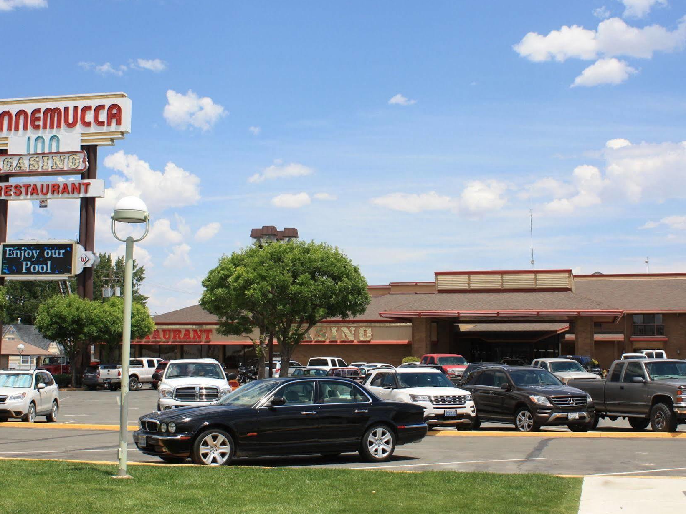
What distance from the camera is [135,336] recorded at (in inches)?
2242

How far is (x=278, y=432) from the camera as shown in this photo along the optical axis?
526 inches

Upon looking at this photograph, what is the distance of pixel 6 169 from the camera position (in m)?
48.9

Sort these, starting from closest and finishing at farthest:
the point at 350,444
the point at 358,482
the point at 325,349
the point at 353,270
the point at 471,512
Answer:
1. the point at 471,512
2. the point at 358,482
3. the point at 350,444
4. the point at 353,270
5. the point at 325,349

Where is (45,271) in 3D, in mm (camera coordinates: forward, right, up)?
(47774, -17212, -835)

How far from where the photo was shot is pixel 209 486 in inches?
413

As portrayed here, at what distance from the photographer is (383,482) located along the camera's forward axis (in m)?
11.0

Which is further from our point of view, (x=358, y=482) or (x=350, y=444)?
(x=350, y=444)

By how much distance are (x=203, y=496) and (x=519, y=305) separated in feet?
128

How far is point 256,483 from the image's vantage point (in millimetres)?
10762

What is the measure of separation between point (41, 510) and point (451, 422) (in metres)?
12.4

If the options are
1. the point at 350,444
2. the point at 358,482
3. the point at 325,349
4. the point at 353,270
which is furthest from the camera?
the point at 325,349

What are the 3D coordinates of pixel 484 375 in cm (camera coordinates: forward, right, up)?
(2191, 374, -315)

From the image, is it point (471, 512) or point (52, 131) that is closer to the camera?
point (471, 512)

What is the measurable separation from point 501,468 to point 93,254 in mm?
38450

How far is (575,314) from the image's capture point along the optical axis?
45358 mm

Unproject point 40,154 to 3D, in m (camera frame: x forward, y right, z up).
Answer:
(48.93, -17.95, 6.08)

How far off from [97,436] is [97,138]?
32165mm

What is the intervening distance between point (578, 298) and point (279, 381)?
123 feet

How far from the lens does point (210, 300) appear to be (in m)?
47.9

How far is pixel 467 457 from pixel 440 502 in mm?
5649

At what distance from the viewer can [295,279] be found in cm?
4454

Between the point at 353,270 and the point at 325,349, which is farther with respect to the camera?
the point at 325,349
